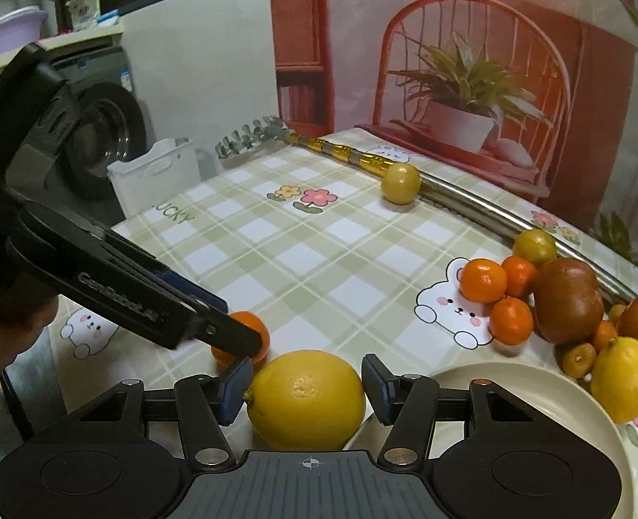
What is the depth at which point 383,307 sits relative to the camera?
26.4cm

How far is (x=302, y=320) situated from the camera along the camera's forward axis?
25.8 cm

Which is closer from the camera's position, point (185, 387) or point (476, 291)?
point (185, 387)

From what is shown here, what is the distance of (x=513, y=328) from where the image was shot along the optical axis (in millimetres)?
206

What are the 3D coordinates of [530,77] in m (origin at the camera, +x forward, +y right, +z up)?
(0.441, 0.399, 0.356)

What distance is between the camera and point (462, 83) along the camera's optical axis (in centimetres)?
54.7

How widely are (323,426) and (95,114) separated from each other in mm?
1498

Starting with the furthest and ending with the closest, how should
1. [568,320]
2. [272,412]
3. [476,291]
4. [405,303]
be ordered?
1. [405,303]
2. [476,291]
3. [568,320]
4. [272,412]

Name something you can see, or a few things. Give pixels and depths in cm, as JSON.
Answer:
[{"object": "large lemon", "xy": [307, 399], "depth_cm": 11.3}, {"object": "cream plate", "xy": [567, 403], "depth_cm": 15.4}]

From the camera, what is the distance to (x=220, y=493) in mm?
43

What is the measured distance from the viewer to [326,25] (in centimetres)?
66.3

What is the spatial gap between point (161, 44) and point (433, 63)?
123.2 cm

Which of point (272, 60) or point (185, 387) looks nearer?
point (185, 387)

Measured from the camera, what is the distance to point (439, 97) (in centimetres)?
60.1

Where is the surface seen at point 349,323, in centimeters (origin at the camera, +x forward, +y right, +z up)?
(25.4, 2.5, -5.1)

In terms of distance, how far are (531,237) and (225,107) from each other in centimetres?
139.1

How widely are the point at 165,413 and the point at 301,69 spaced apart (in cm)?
91.3

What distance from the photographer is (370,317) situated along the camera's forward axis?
0.257 metres
